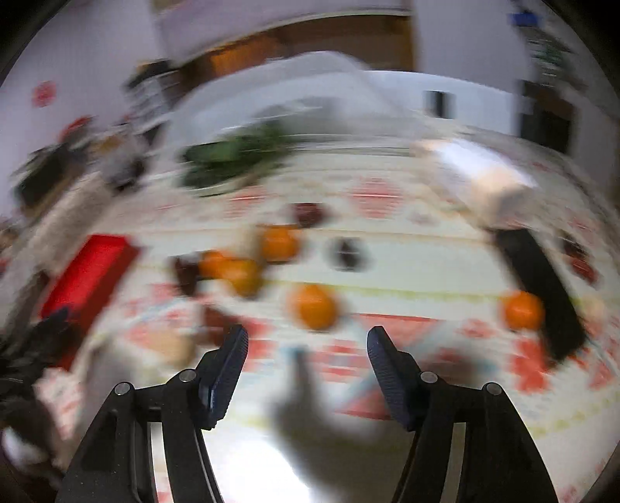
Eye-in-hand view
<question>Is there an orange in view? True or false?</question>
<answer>true</answer>
